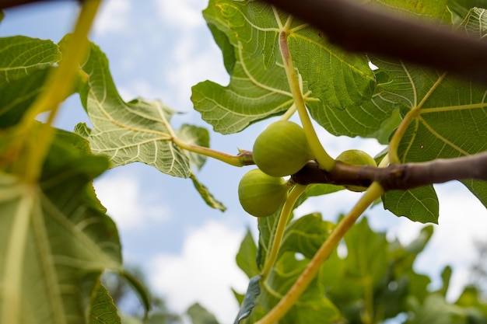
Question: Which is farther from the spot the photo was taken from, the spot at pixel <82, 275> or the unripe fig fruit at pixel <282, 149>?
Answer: unripe fig fruit at pixel <282, 149>

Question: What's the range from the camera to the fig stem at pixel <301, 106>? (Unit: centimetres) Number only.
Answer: 37

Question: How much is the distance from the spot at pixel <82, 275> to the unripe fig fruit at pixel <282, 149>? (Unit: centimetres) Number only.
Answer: 11

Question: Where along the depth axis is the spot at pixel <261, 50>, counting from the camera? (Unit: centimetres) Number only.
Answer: 44

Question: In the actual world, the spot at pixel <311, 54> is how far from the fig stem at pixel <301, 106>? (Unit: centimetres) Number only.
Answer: 6

